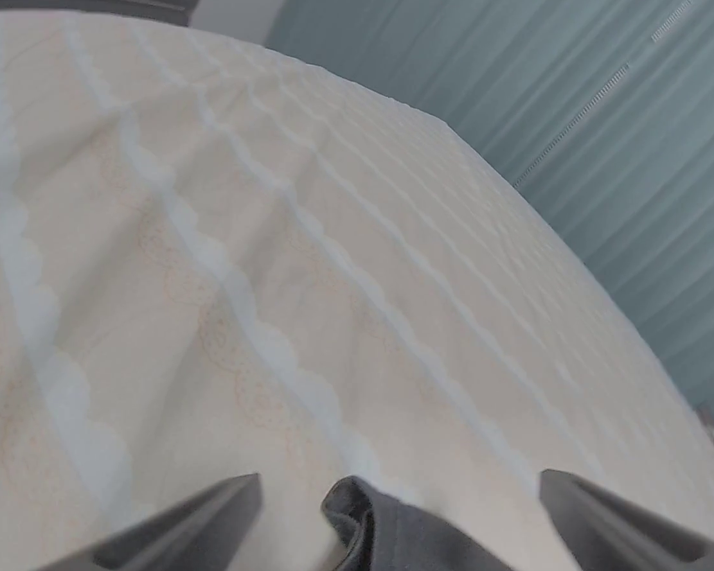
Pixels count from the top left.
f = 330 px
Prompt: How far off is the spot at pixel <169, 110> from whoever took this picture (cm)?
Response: approx. 20.6 cm

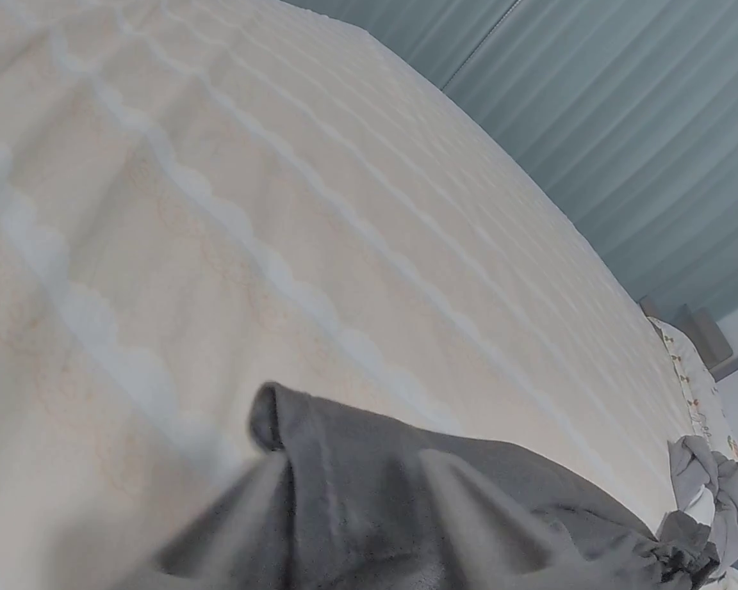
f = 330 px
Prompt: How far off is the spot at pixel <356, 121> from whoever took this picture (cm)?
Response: approx. 30.5 cm

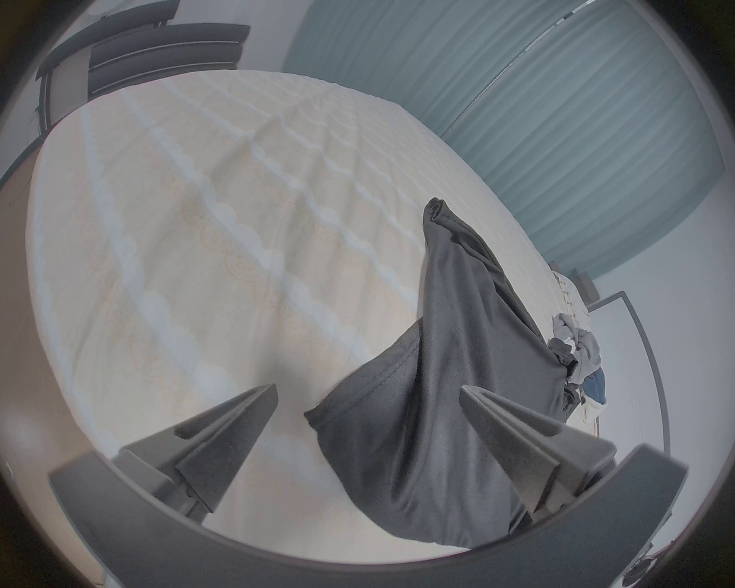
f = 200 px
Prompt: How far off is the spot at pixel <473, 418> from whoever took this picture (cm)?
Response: approx. 7.4 cm

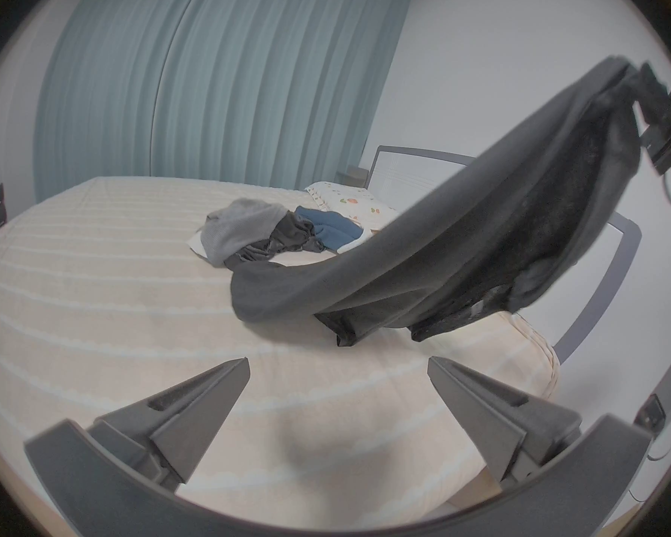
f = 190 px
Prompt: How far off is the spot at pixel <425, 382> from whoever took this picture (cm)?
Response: approx. 25.5 cm

